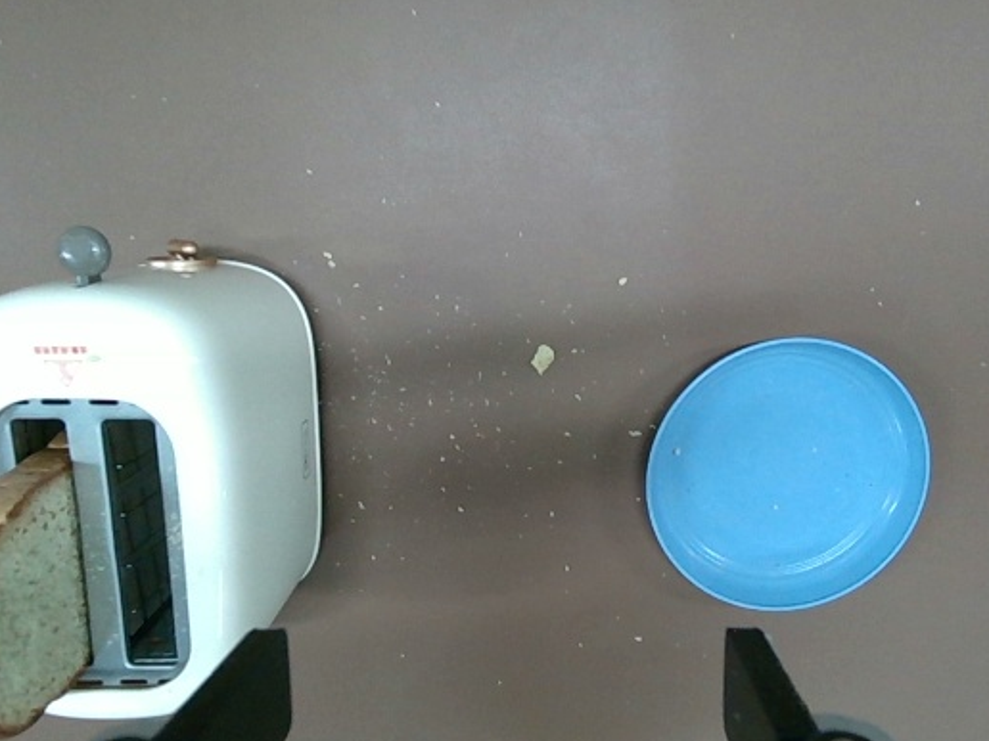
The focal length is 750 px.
**Does moving the toaster to the image centre require increasing its x-coordinate?
[A] yes
[B] no**
A

**Which direction of camera yaw, left or right, would take the plate @ x=790, y=456 farther from the middle of the image?
[A] right
[B] left**
B

**To centre the toaster in a zoomed-in view, which direction should the image itself be dragged, right or left?
[A] right
[B] left**
A

**Suppose you trimmed away the right half of the picture. Would most of the plate @ x=790, y=456 remain?
[A] no
[B] yes**
A

